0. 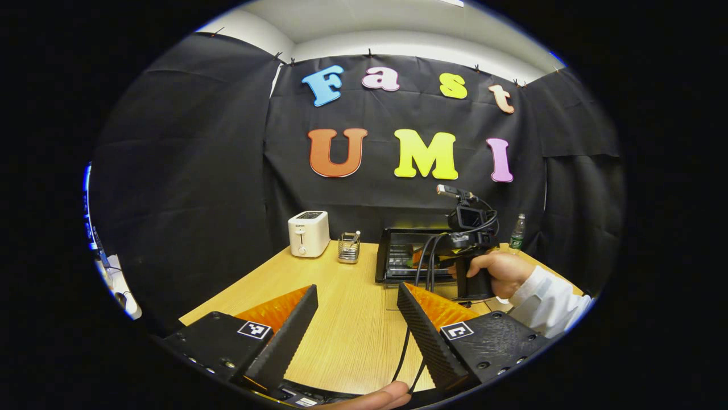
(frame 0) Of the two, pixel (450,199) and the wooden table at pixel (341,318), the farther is pixel (450,199).
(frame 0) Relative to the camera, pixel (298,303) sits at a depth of 11 centimeters.
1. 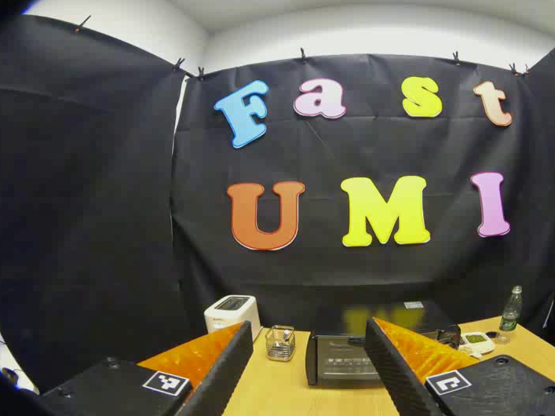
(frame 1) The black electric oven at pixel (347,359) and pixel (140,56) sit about 139 centimeters from each other.
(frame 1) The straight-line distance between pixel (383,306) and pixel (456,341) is 23 centimeters.
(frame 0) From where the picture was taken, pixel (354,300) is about 39 centimeters away.
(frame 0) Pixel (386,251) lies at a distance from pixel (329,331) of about 26 centimeters.
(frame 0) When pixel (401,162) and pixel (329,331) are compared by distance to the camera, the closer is pixel (329,331).
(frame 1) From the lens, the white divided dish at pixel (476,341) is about 43 centimeters away.
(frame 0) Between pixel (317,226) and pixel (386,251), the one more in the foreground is pixel (386,251).
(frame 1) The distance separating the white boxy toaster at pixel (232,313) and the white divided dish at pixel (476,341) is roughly 70 centimeters.
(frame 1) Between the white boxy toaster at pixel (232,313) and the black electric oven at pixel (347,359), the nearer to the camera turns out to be the black electric oven.
